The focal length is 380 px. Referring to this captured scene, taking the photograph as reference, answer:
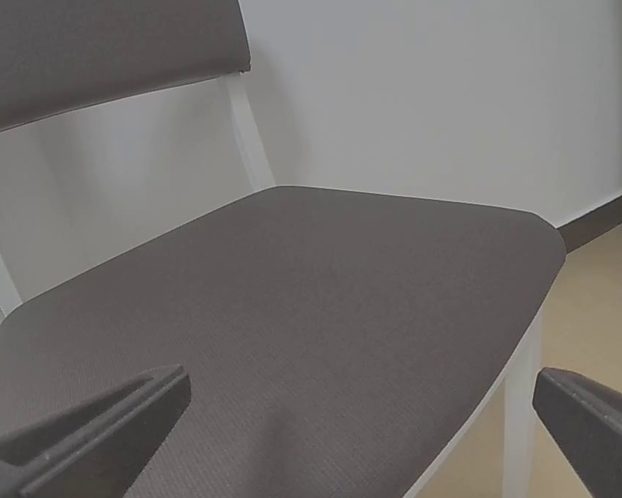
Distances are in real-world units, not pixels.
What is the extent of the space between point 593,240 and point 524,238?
0.897 meters

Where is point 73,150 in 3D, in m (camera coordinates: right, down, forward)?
(-0.385, -0.145, 0.548)

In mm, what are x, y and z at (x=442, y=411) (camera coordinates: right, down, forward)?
(52, 69, 148)

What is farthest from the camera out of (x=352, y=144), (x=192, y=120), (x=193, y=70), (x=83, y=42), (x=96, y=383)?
(x=352, y=144)

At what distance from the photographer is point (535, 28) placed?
2.026 feet

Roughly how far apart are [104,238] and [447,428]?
62.2 cm

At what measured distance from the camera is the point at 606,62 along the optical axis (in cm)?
68.0

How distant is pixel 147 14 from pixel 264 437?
0.428 metres

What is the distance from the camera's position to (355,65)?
592 mm

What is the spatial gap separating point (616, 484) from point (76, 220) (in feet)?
2.311

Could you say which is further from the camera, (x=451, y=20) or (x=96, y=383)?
(x=451, y=20)

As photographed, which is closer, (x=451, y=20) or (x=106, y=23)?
(x=106, y=23)

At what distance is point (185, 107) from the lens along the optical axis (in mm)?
563

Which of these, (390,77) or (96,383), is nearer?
(96,383)

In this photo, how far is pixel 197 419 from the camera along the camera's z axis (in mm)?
172

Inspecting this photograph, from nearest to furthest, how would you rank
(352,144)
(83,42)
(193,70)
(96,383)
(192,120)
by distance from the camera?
(96,383) < (83,42) < (193,70) < (192,120) < (352,144)

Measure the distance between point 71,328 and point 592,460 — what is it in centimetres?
31.6

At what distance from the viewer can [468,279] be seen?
210 mm

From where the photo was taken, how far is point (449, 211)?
29.2cm

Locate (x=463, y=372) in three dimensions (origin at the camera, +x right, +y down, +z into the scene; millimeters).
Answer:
(67, 57, 160)

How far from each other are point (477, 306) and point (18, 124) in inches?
17.13

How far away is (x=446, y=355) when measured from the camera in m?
0.168

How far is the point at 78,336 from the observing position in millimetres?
256
